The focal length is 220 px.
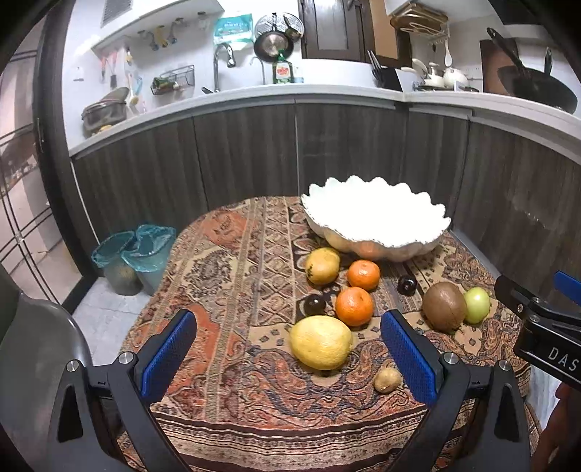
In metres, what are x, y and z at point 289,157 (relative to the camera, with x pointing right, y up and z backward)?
(-0.004, 0.305, -0.832)

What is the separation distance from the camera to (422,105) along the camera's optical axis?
0.586m

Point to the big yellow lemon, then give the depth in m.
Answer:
(321, 342), 0.181 m

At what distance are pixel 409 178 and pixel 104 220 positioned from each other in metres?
1.535

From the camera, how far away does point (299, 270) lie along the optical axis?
34.0 centimetres

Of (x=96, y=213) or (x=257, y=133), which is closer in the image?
(x=257, y=133)

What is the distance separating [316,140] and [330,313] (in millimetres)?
707

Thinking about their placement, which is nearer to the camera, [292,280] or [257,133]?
[292,280]

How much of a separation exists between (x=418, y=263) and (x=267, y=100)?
0.727 meters

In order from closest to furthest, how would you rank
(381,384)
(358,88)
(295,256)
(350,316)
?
(381,384)
(350,316)
(295,256)
(358,88)

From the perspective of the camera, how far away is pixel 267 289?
0.302 m

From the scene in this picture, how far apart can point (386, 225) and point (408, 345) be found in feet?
1.293

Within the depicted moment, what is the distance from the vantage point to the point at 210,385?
0.588 ft

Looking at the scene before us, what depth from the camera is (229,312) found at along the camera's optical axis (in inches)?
10.50

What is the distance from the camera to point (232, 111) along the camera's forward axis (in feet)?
2.394

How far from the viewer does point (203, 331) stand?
9.46 inches

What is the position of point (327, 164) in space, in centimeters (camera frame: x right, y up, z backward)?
(14.6, 28.1, -84.9)

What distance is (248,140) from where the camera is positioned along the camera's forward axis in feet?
2.604
